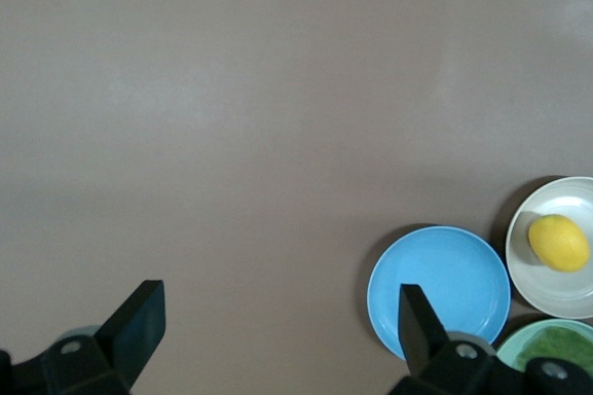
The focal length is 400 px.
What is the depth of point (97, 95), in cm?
55.2
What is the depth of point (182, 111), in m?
0.555
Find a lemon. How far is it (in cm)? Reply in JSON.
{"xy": [558, 244], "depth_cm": 49.9}
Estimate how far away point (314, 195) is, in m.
0.560
